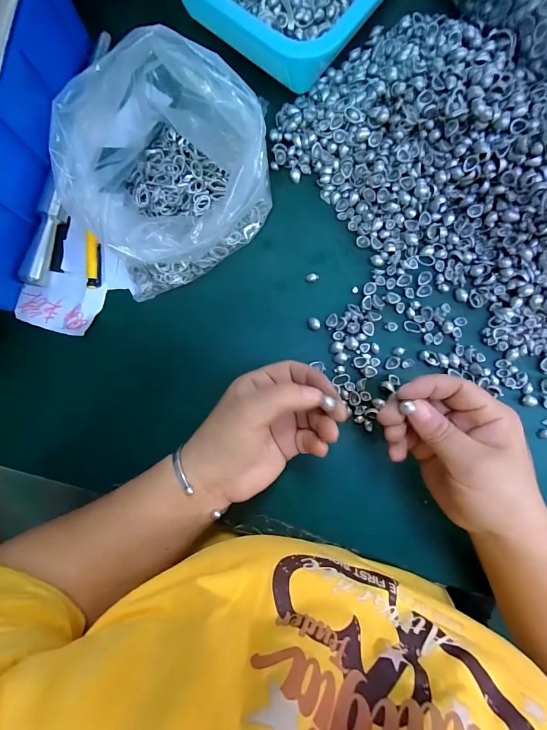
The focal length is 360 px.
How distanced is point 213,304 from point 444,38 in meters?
0.291

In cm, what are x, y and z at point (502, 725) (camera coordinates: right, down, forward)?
(10.4, 16.4, 16.3)

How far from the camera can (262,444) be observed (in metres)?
0.239

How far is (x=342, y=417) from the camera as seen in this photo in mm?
245

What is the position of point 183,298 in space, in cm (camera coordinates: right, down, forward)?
(-8.2, -6.1, 32.9)

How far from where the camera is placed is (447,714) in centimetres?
15.4

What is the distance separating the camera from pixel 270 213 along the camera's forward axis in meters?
0.321

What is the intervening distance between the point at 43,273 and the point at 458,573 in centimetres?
43.9

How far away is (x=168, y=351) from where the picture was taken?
33.2cm

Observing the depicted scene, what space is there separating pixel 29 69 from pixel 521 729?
50.3 centimetres

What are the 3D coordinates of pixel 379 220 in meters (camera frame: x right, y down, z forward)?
(0.092, -0.125, 0.311)

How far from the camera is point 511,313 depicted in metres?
0.302

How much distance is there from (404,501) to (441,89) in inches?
13.26

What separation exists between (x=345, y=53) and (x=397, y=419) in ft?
1.085

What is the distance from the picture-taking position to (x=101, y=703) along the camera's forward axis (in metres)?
0.123

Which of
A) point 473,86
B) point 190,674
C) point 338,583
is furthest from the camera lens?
point 473,86

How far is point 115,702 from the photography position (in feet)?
0.405

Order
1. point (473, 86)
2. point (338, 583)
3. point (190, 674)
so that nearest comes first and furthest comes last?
1. point (190, 674)
2. point (338, 583)
3. point (473, 86)

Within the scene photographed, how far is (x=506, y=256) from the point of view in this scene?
299mm

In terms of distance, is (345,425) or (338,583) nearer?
(338,583)

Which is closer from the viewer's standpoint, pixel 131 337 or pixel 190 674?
pixel 190 674

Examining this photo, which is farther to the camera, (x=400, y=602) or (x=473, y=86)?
(x=473, y=86)

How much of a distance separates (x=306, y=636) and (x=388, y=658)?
0.046m
